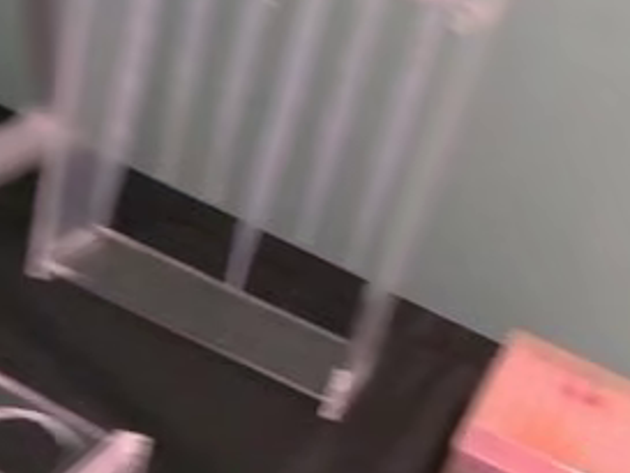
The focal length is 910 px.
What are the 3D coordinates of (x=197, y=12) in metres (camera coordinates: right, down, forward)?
(-0.047, -0.090, 0.370)

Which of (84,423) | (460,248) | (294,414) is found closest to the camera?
(84,423)

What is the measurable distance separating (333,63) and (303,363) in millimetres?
451

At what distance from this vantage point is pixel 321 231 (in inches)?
35.17

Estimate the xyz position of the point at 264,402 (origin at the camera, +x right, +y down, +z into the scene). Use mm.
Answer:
(-21, 71, 386)

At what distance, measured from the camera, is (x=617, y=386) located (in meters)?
0.38

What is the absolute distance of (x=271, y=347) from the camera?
1.363ft

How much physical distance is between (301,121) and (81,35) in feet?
1.59

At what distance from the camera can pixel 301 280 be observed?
478 millimetres

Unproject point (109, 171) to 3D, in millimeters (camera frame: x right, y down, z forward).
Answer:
(-92, -29, 415)

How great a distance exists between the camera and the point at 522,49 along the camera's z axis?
2.394 ft

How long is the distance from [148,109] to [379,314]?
0.60 m

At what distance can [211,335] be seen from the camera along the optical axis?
0.41 meters

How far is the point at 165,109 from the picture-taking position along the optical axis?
0.91 meters

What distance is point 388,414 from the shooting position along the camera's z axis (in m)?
0.40

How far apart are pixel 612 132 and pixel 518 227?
12.0cm

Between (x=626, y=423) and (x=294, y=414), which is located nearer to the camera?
(x=626, y=423)

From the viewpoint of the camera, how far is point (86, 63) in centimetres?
38.6

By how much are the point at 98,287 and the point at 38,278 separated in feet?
0.09

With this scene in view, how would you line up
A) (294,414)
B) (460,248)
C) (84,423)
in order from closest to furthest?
(84,423), (294,414), (460,248)

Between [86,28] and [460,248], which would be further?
[460,248]

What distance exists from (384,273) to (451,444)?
8.4 cm
